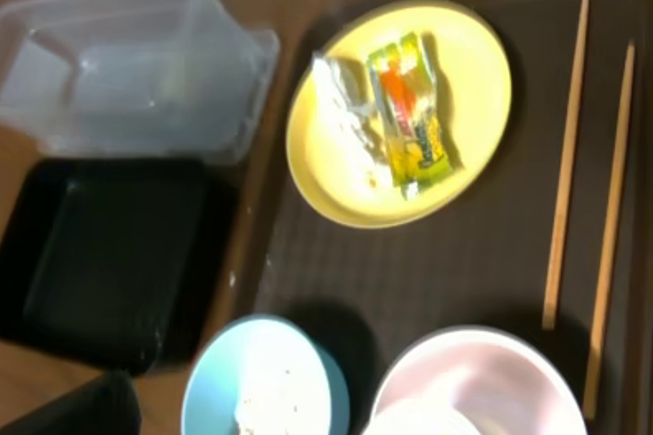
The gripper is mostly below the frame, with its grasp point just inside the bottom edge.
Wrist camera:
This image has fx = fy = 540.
TCP lateral offset to the chopstick at [584, 9]:
0.134 m to the right
TCP to the chopstick at [584, 9] along tool axis:
0.330 m
the plate at [464, 42] distance (gripper tips):
0.353 m
up-down alignment to the chopstick at [584, 9], tool frame:
0.050 m up
